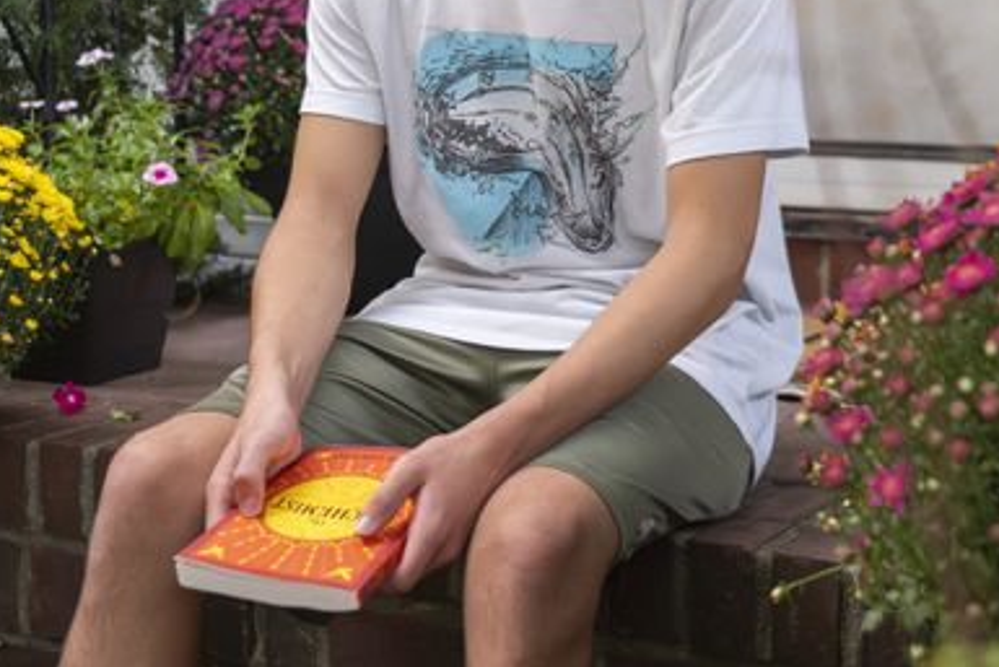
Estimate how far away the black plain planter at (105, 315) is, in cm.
262.1
